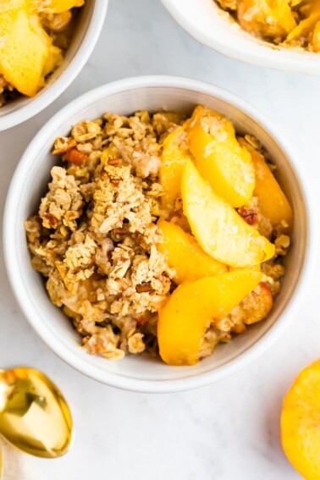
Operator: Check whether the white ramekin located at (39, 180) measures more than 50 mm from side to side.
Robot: yes
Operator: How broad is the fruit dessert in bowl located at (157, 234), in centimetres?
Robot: 13.3 cm
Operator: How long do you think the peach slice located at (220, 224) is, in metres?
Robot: 0.049 m
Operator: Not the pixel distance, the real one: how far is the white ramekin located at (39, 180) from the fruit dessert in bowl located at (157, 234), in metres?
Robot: 0.064 m
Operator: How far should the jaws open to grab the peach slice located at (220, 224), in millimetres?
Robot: 21 mm
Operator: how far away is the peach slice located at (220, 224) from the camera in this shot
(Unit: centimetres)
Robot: 43.5 cm
